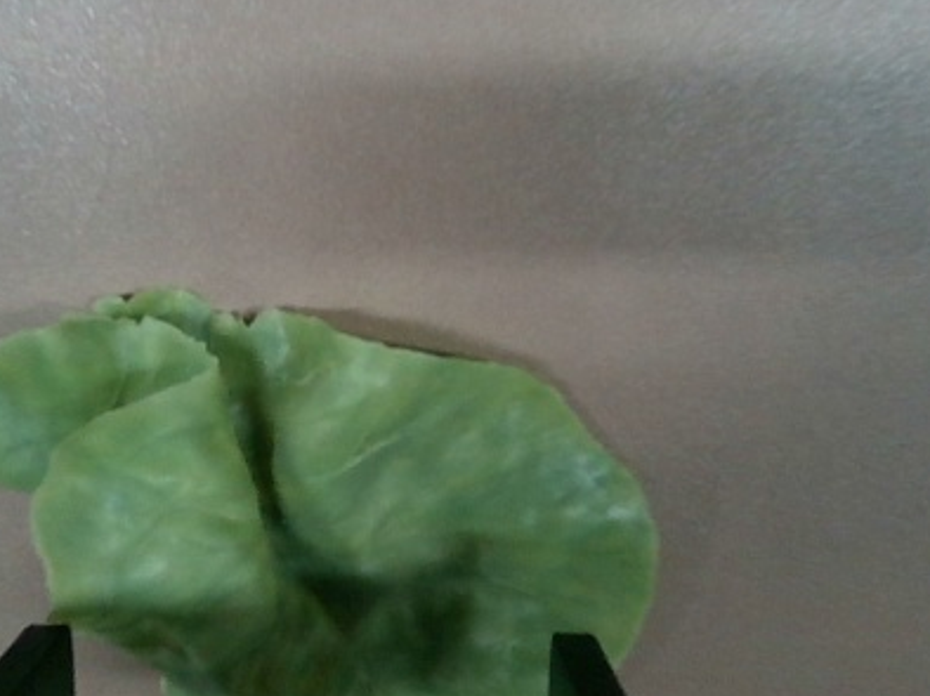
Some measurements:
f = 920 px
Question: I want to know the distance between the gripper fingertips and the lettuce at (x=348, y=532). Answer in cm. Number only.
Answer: 3.3

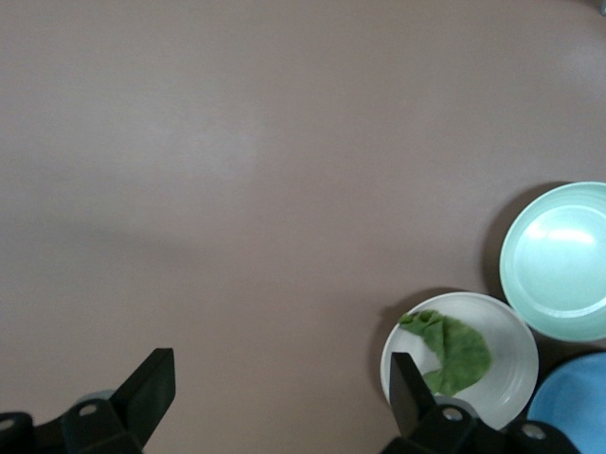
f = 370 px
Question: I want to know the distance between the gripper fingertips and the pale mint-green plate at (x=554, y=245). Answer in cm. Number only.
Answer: 43.8

